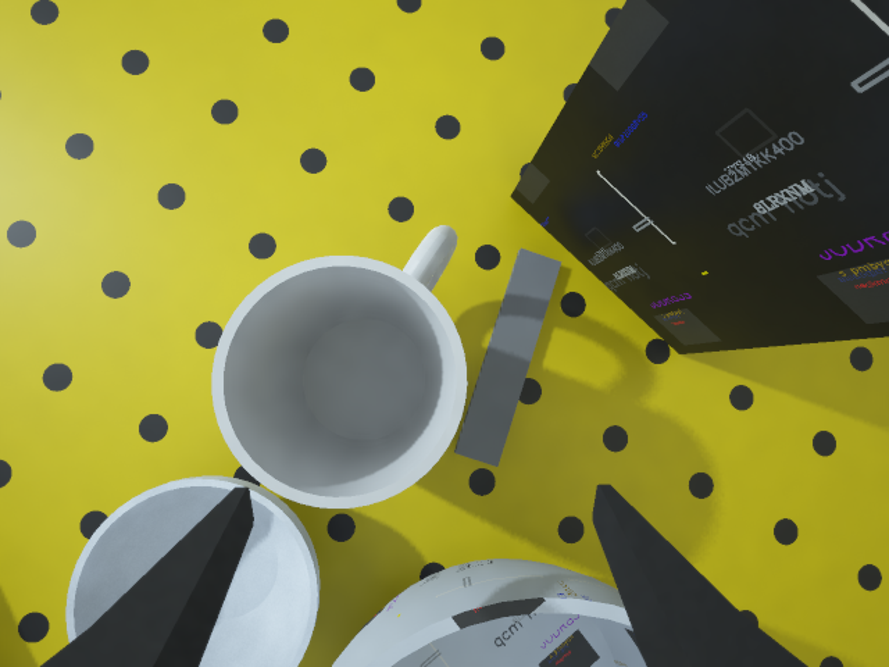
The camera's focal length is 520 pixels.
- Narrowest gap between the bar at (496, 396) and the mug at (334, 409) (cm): 2.0 centimeters
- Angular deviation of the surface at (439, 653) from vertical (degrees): 90 degrees
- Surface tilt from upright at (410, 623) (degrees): 3 degrees
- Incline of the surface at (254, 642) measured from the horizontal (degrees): 46 degrees
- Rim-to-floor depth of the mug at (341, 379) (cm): 9.5 centimeters
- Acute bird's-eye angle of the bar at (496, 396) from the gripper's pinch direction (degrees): 72 degrees
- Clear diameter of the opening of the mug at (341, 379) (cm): 6.9 centimeters
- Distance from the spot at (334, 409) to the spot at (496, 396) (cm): 7.9 centimeters
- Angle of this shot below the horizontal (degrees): 83 degrees
